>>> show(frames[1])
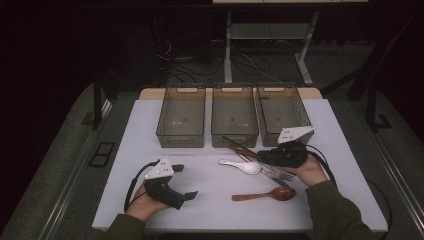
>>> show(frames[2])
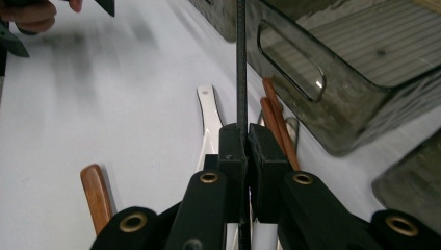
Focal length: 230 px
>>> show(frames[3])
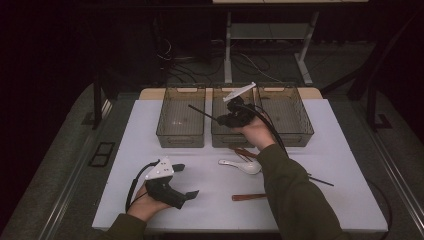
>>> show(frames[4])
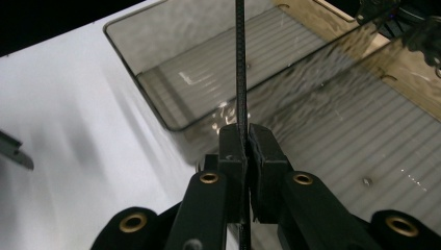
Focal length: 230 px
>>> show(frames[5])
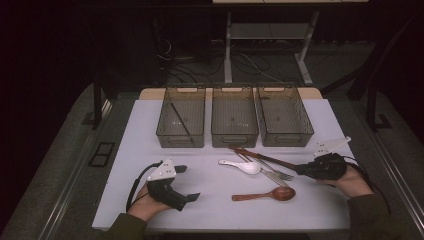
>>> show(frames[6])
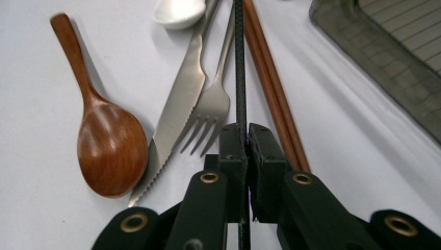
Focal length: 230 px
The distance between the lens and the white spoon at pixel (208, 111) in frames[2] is 19.9 cm.
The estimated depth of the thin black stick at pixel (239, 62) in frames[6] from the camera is 10.9 cm.
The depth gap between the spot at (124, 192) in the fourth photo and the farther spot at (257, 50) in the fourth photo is 8.3 cm.
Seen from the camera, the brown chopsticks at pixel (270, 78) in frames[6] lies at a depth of 15.4 cm.
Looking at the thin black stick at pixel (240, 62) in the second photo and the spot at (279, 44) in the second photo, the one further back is the spot at (279, 44) in the second photo.
